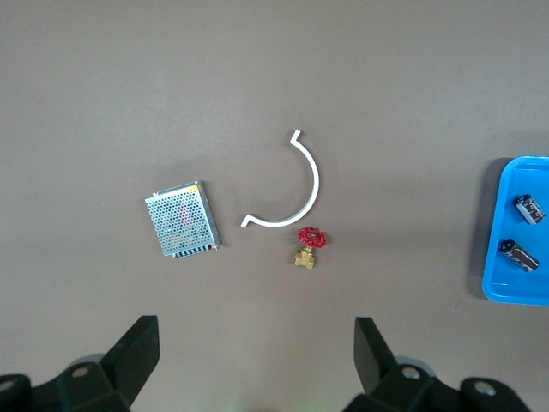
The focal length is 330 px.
If this image is rotated 90 degrees clockwise, would the red valve end up above or below the gripper?
Answer:
below
If a rail moved the gripper sideways until it reached the red valve, would it carry the gripper left or right in the camera image?
Answer:
right
